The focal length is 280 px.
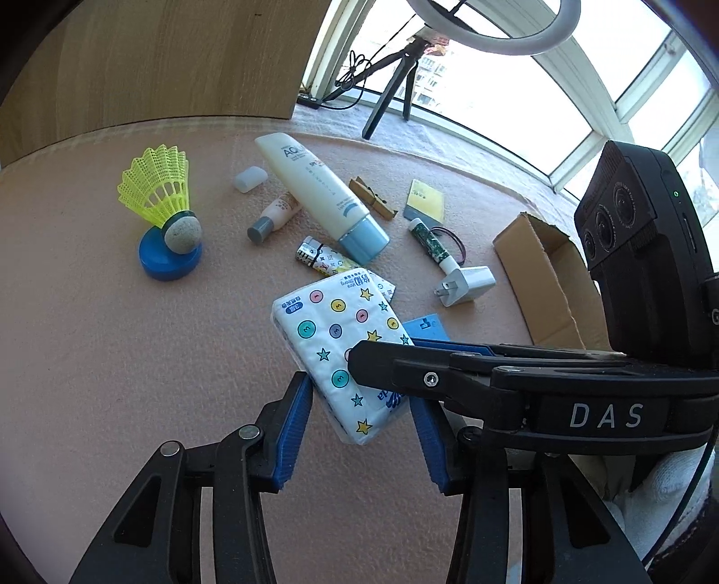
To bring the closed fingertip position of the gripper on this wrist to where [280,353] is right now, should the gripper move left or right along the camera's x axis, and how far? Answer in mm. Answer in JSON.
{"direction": "left", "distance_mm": 52}

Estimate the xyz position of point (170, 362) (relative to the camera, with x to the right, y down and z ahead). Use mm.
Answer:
(-118, 34, 139)

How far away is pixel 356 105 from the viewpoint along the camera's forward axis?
0.419 m

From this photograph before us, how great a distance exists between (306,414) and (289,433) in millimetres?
21

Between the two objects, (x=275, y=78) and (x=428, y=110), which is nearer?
(x=275, y=78)

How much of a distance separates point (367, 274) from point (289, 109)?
0.319 metres

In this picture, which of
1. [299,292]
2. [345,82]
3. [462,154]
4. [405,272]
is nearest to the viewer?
[299,292]

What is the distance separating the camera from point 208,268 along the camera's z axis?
17.6 centimetres

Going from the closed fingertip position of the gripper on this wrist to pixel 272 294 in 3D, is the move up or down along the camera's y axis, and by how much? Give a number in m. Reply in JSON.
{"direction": "up", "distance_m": 0.044}

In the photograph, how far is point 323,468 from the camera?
147 millimetres

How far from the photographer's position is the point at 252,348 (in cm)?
16.5

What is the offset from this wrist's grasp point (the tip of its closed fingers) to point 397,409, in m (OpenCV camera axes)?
(0.016, 0.010, -0.017)

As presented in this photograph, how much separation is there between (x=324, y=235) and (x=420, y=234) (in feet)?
0.326

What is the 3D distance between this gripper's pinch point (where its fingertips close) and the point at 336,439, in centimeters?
5.7

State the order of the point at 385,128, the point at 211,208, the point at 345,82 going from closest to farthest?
the point at 211,208
the point at 345,82
the point at 385,128

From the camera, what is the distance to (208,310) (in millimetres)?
164

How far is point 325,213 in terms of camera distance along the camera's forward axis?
0.661ft

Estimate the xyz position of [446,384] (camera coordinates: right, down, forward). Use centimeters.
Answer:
(2.5, 2.3, 7.8)

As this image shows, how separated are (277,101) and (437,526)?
48.6 cm

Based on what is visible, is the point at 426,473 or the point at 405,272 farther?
the point at 405,272

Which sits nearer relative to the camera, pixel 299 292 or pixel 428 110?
pixel 299 292

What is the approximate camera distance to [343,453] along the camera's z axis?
15.5 centimetres

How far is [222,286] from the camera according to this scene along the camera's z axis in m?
0.175

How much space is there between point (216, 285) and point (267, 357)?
6.3cm

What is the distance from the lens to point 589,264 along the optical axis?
0.370 feet

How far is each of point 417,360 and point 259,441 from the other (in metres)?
0.058

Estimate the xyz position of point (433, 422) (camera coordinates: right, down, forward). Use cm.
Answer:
(2.3, 3.6, 7.9)
